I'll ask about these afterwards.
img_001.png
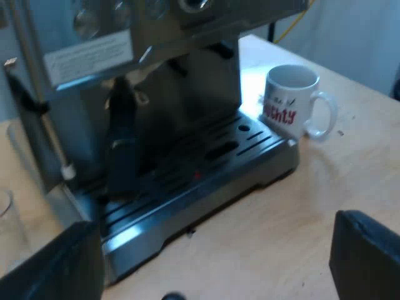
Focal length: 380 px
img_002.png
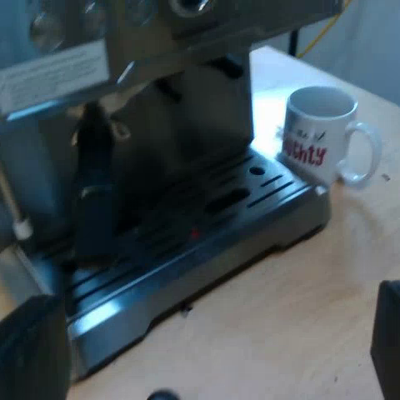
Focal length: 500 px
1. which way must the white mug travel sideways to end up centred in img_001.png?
Left.
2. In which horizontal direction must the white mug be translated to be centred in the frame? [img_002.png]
Left.
